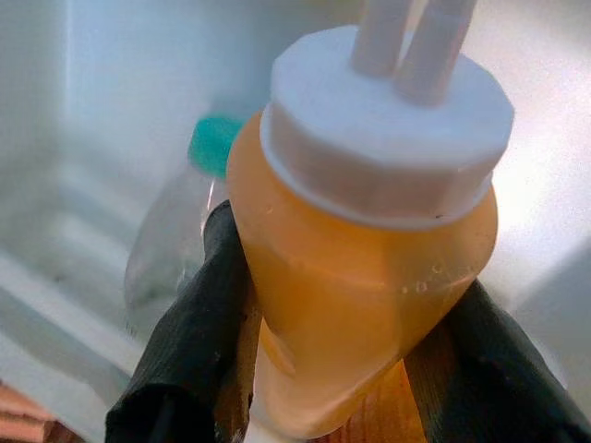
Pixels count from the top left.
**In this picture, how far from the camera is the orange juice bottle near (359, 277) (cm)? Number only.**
5.3

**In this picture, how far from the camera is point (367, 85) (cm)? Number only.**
5.6

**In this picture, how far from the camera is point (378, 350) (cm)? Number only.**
6.4

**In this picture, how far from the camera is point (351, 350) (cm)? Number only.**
6.5

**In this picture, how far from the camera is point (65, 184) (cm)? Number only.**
22.0

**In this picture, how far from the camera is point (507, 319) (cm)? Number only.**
6.1

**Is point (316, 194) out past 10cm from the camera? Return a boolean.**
False

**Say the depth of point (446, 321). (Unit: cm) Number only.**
6.3

